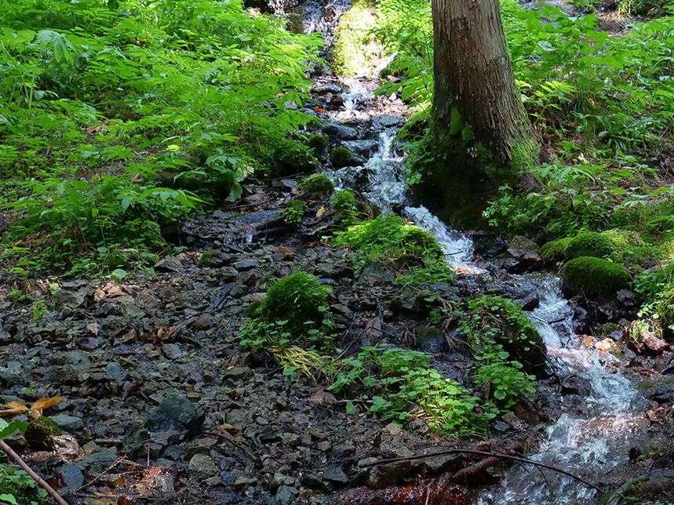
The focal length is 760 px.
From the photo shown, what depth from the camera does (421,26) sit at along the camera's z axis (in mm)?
12310

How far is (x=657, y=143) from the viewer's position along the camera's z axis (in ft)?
29.5

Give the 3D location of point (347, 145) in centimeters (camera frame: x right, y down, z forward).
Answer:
(15, -136, 1002)

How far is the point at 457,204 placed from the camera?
27.0 ft

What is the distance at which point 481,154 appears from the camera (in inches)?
321

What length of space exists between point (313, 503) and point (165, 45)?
7.53 metres

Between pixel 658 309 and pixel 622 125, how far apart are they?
3728mm

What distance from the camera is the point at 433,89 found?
9.05 meters

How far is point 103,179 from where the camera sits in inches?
288

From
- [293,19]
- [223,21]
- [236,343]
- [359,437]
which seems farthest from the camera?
[293,19]

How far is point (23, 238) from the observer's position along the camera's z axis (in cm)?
718

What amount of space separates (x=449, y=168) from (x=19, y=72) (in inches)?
184

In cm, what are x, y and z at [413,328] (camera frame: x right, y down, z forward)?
(60, 60, 589)

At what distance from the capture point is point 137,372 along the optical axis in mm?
5233

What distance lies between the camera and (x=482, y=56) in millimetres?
8096

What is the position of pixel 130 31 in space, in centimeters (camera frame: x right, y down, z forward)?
(-246, -262, 970)

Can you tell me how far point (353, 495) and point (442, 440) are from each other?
29.9 inches

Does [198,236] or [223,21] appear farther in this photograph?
[223,21]

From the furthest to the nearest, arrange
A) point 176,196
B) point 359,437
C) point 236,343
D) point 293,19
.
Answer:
point 293,19 → point 176,196 → point 236,343 → point 359,437

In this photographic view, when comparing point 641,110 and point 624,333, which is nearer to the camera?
point 624,333

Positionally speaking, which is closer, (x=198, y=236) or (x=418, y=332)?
(x=418, y=332)

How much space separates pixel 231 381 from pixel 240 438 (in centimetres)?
69

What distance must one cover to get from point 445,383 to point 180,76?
516 cm
